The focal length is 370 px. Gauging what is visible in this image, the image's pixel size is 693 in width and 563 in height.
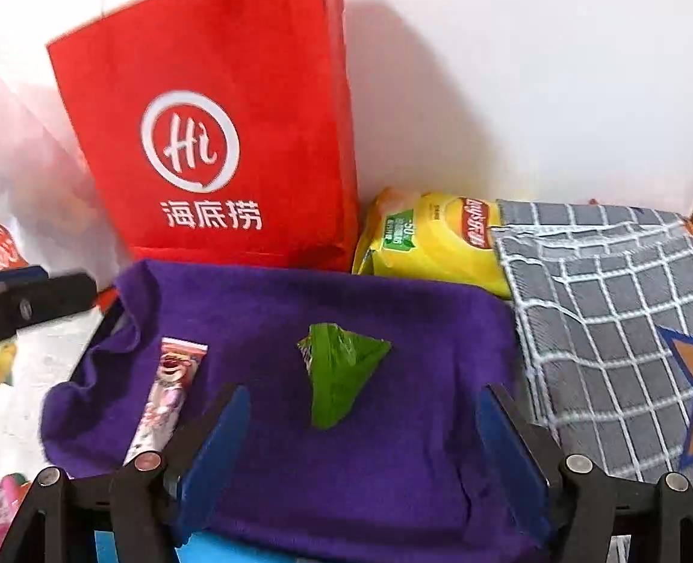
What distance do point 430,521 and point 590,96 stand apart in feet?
1.264

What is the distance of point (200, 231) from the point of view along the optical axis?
0.980 feet

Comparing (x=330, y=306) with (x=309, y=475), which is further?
(x=330, y=306)

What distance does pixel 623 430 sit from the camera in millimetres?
188

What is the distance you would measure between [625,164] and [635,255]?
120 millimetres

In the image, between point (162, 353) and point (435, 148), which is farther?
point (435, 148)

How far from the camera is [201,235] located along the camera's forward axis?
302 mm

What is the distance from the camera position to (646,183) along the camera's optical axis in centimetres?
32.0

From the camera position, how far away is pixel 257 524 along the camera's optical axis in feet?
0.569

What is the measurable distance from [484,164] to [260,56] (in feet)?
0.812

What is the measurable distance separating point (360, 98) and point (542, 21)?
0.607 feet

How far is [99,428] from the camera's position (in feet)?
0.775

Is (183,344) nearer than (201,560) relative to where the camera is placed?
No

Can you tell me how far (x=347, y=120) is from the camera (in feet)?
0.876

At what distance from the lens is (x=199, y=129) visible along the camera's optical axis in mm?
228

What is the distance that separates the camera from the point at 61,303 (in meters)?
0.113

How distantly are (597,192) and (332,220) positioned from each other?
30.8 cm

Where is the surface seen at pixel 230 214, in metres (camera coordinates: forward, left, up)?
(0.281, 0.092, 0.053)

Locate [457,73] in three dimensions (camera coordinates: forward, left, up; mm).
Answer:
(282, -96, 186)

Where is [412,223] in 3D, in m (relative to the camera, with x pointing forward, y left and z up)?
(0.321, -0.058, 0.051)

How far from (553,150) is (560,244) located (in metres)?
0.108
